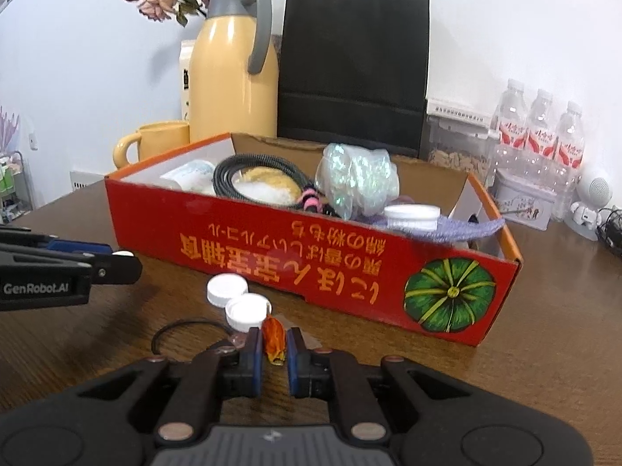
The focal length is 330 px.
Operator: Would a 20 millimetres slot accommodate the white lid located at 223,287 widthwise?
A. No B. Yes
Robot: A. No
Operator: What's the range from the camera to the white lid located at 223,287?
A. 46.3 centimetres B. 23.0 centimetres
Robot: B. 23.0 centimetres
